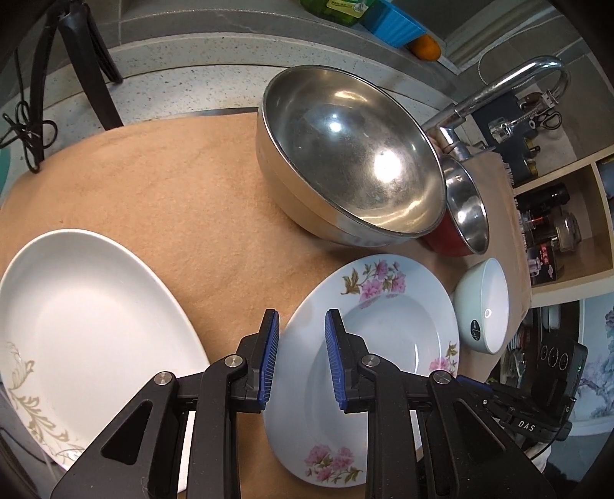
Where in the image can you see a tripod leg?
(88, 65)

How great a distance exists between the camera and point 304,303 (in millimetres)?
129

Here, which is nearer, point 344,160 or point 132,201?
point 132,201

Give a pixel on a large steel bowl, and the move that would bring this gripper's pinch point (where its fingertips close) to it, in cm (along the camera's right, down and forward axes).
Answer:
(353,154), offset (4.1, -11.5, 4.5)

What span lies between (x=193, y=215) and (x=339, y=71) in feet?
0.523

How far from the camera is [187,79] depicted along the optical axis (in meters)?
0.200

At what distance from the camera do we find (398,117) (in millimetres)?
170

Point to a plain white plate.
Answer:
(85, 326)

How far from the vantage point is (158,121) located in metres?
0.146

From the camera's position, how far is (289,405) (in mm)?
113

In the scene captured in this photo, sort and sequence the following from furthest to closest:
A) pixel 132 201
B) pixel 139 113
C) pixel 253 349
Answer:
1. pixel 139 113
2. pixel 132 201
3. pixel 253 349

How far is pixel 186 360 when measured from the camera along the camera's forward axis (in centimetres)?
10.9

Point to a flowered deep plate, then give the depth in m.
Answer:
(384, 330), 0.169 m

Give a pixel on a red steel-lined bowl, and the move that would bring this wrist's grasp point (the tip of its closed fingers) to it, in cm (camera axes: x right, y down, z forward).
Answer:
(464, 215), offset (19.0, -8.0, 9.7)

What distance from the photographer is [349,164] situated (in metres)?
0.174

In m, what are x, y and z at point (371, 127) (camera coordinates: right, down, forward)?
(0.058, -0.108, 0.176)

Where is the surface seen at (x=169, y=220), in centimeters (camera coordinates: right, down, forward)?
(-9.1, -2.3, 14.1)

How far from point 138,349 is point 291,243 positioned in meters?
0.131

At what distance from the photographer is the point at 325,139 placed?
169mm

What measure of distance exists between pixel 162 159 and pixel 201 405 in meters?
0.166

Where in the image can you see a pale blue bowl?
(486, 307)

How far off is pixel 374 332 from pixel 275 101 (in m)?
0.177

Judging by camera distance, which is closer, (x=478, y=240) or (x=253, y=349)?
(x=253, y=349)
